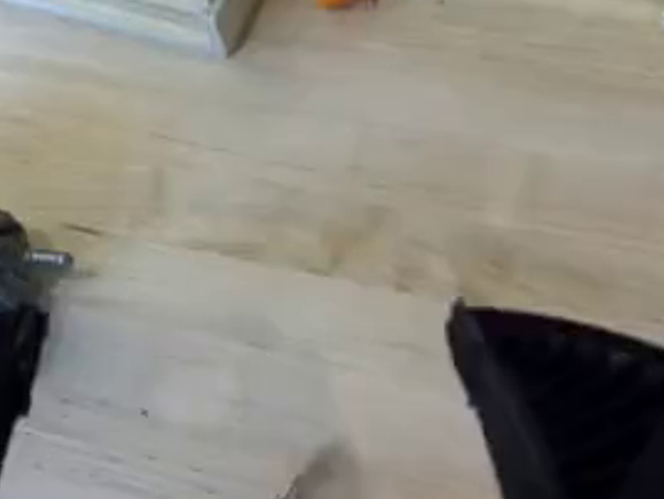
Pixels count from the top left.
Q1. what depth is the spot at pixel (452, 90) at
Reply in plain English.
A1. The spot at pixel (452, 90) sits about 52.6 centimetres away.

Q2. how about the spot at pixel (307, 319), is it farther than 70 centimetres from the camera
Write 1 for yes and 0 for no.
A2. 0

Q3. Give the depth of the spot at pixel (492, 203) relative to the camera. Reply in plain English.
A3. Roughly 50.3 centimetres from the viewpoint.

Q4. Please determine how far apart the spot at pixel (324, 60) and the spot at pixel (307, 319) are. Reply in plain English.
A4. About 15.8 centimetres apart.

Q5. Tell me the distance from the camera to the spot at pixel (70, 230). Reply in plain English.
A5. Maybe 51.5 centimetres.

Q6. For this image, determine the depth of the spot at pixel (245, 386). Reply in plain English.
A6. It's about 47.8 centimetres away.

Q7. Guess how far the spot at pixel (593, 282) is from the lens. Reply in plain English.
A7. 48.5 centimetres from the camera.

